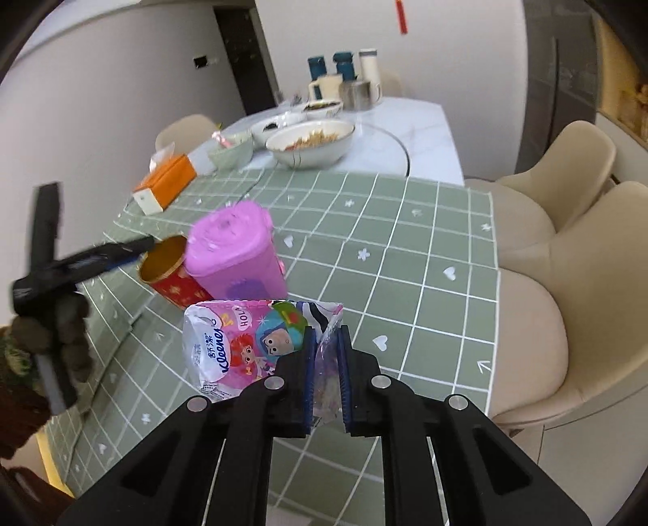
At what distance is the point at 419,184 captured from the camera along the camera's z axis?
1.160ft

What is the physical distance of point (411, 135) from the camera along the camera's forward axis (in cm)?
50.1

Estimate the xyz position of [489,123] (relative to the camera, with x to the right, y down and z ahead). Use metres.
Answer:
(1.127, -1.017, 1.208)

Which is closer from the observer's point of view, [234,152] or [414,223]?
[414,223]

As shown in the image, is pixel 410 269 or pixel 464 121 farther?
pixel 464 121

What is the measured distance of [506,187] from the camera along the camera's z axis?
823 millimetres

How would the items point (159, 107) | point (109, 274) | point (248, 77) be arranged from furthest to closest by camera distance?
point (248, 77), point (159, 107), point (109, 274)

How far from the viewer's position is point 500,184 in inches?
33.73

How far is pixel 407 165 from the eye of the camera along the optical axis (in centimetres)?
40.7

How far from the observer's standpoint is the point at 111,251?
154 mm

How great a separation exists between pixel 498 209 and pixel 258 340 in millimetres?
964

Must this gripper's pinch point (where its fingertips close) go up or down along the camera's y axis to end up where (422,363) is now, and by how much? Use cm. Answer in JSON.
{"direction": "down", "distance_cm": 4.2}

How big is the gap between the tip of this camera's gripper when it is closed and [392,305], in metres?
0.12

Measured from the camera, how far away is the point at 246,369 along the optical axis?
0.12 meters

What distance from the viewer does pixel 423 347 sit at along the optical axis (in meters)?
0.20

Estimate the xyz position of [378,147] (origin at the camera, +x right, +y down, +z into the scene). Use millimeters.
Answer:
(112, -265, 475)

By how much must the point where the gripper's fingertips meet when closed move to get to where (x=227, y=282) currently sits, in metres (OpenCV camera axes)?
(-0.086, -0.027, 0.078)

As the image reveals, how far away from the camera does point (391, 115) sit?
621 millimetres

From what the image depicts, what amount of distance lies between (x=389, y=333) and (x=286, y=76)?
1.97m

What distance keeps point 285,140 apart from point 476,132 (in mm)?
1580

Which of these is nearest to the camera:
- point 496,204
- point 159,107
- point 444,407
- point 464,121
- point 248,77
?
point 444,407

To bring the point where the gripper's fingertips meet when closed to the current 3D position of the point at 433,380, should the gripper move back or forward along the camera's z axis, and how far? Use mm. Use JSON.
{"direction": "forward", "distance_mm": 52}

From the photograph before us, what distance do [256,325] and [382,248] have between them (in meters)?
0.20

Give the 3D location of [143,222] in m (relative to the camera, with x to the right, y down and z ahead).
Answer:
(-0.433, -0.119, 0.474)

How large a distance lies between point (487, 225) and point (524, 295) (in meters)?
0.46

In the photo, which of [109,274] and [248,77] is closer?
[109,274]

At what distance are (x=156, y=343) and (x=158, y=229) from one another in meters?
0.28
